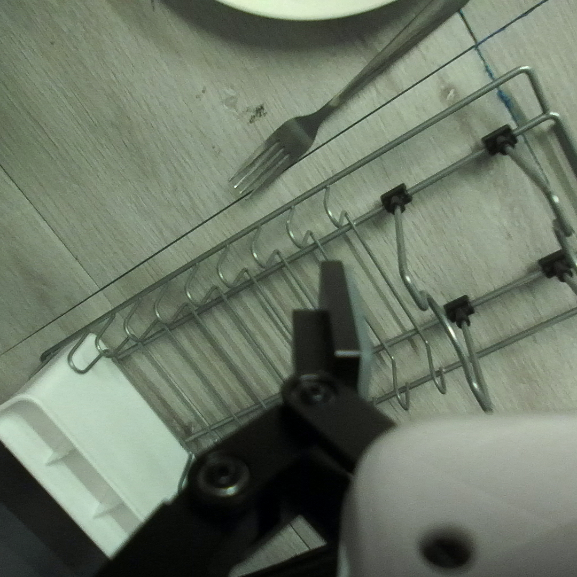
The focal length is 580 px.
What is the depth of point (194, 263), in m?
0.396
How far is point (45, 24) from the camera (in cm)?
36.6
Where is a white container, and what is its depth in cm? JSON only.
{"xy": [79, 427], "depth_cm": 37.7}
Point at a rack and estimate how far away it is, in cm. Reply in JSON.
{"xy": [211, 343], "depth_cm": 44.4}
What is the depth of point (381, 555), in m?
0.066
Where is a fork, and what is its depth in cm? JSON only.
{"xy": [286, 145], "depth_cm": 37.5}
